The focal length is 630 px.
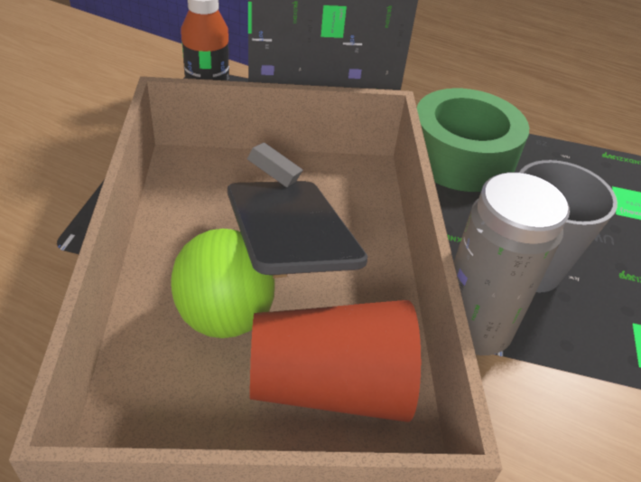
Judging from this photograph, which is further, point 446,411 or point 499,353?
point 499,353

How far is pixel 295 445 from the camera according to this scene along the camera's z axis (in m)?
0.417

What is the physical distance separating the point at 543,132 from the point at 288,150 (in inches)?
57.65

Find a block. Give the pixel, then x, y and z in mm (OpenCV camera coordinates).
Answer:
(274, 165), at (-38, -63, 521)

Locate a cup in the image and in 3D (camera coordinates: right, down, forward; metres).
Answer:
[339,359], at (0.012, 0.073, 0.387)

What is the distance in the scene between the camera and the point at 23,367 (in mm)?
445

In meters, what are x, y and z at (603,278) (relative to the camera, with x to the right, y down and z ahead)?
(0.249, 0.033, 0.556)

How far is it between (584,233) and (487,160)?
5.86 inches

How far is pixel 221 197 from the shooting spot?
1.924 feet

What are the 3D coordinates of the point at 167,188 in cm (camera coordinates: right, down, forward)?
(-14.4, -4.9, 58.9)

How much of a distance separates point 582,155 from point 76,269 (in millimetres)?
534

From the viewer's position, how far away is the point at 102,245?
0.454 meters

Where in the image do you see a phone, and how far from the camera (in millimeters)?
[292, 229], 446 millimeters

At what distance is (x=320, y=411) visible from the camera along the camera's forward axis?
0.436m

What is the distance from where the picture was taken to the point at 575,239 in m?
0.480

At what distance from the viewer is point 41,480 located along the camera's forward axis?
1.109ft

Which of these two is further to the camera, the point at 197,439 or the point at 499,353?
the point at 499,353

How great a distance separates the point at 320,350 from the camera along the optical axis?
38.8 centimetres

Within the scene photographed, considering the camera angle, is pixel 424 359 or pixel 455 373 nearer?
pixel 455 373

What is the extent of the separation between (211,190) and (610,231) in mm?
381
